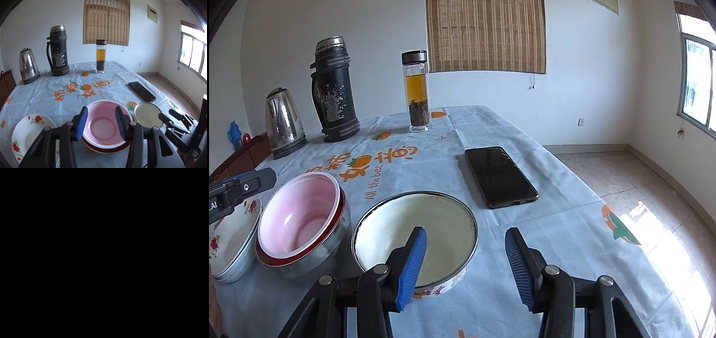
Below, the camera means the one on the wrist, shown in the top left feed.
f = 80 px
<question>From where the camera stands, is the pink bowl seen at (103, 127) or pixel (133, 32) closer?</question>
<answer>the pink bowl seen at (103, 127)</answer>
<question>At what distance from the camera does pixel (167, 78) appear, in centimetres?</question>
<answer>about 229cm</answer>
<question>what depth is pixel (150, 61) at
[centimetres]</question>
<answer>about 231cm</answer>
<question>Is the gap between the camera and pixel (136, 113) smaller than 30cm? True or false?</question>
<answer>true</answer>
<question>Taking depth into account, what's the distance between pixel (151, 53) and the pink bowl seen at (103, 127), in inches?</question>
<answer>about 115in</answer>
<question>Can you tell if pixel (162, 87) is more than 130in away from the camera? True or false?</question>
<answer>false</answer>
